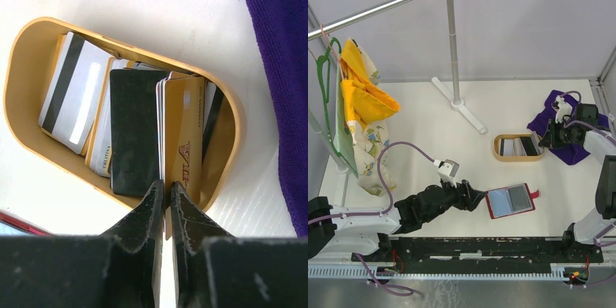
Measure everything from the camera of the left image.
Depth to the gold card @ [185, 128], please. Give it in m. It's 0.147 meters away.
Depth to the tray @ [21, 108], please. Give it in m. It's 0.239 meters away.
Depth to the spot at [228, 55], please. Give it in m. It's 0.189 meters away.
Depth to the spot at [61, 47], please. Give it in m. It's 0.236 meters away.
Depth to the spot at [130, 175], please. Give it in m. It's 0.180 meters away.
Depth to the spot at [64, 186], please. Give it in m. It's 0.275 meters away.
